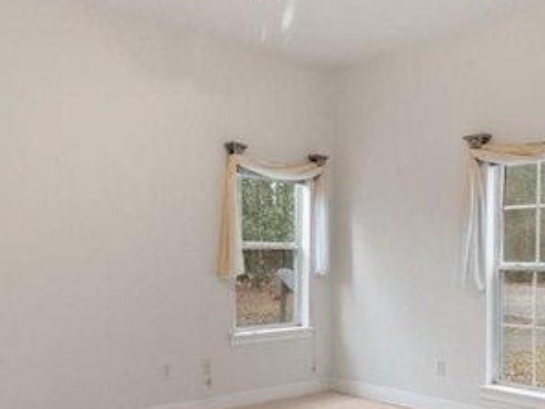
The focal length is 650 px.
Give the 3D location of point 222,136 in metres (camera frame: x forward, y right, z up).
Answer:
(5.32, -0.41, 0.54)

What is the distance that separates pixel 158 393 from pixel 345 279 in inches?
83.6

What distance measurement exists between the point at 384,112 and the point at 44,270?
125 inches

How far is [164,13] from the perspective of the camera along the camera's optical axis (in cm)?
478

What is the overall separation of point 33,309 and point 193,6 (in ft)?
7.74

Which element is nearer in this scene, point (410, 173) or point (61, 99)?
point (61, 99)

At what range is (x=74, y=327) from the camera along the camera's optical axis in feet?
14.2

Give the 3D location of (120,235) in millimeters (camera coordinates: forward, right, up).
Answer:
(4616, -1105, -229)

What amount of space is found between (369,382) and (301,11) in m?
3.15

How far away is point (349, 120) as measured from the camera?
6.08m

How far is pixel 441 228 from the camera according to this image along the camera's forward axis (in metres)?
5.35

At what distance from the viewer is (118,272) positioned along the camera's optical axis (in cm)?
458

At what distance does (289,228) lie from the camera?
19.4 feet

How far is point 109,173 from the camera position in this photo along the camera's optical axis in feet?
15.1

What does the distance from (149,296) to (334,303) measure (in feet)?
6.61

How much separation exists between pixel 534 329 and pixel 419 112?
1.93 metres

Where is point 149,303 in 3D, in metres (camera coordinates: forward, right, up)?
(4.74, -0.92, -0.74)

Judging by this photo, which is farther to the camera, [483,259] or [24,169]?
[483,259]

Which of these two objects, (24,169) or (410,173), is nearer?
(24,169)

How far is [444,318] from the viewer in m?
5.24

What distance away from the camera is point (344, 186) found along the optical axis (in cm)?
608
